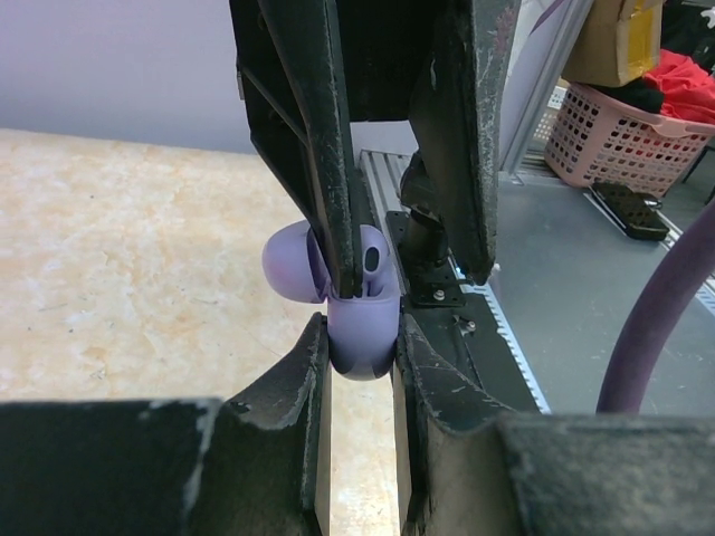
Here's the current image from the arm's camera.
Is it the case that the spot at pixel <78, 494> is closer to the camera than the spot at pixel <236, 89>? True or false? true
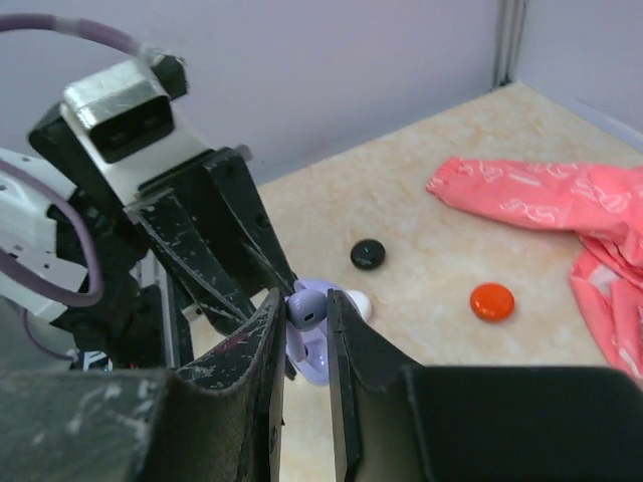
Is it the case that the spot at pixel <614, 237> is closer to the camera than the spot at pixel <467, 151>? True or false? true
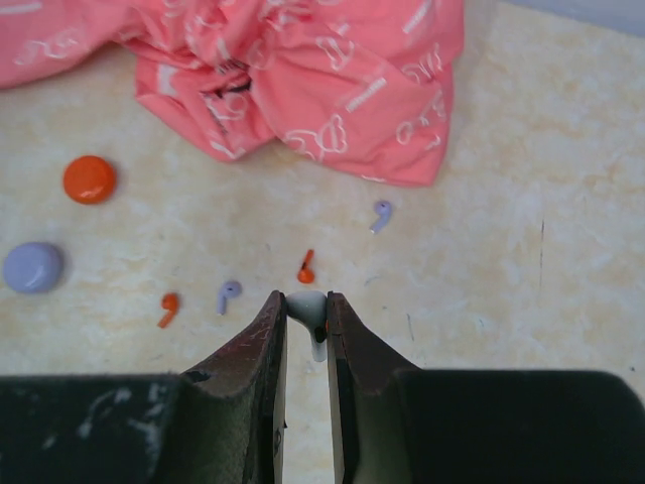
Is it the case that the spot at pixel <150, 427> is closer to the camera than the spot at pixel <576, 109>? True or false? true
